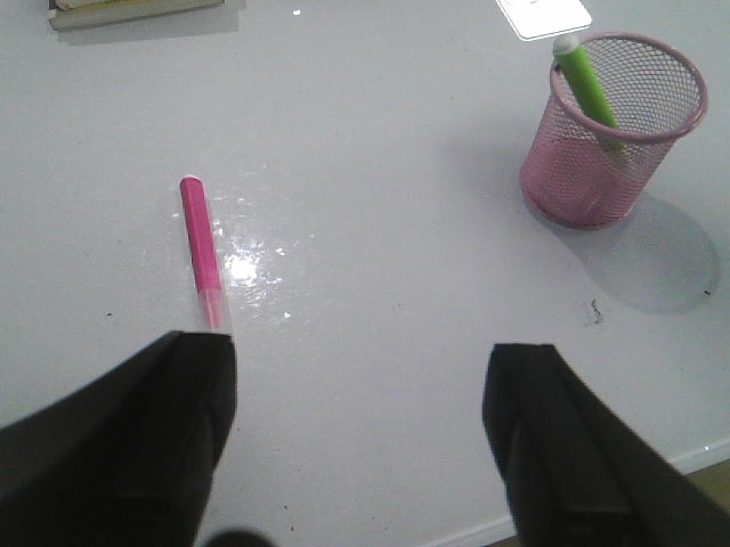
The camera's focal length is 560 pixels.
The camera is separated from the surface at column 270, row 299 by 37.0 cm.
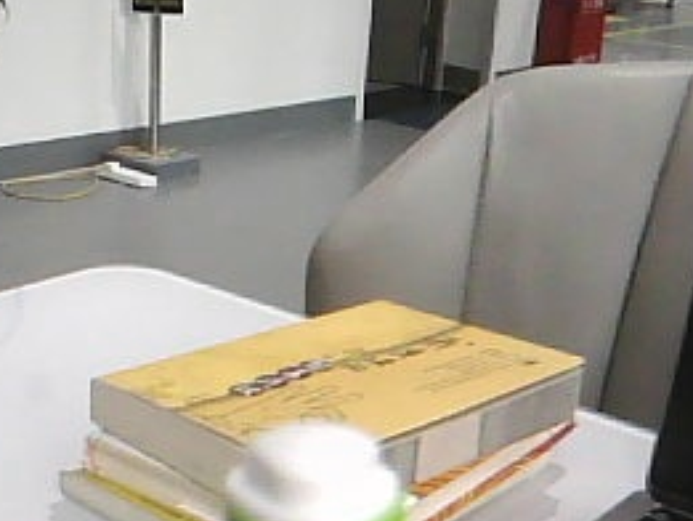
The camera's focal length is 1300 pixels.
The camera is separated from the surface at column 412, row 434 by 58.0 cm.
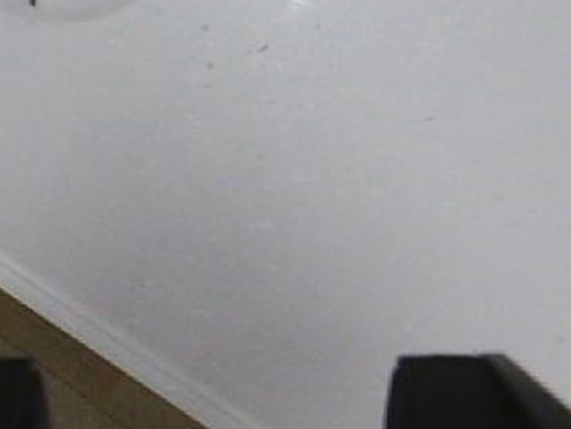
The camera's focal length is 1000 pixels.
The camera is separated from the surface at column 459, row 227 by 35.3 cm.
